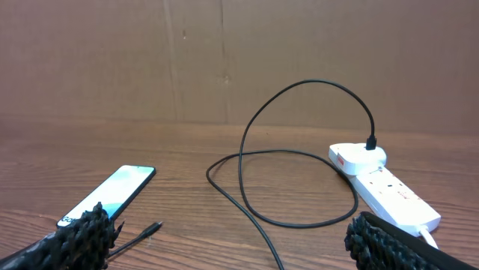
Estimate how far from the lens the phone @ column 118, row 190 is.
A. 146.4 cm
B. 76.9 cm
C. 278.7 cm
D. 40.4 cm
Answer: D. 40.4 cm
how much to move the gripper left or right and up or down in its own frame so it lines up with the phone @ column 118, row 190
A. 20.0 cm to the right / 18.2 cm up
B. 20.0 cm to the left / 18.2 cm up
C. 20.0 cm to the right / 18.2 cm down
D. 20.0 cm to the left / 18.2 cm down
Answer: D. 20.0 cm to the left / 18.2 cm down
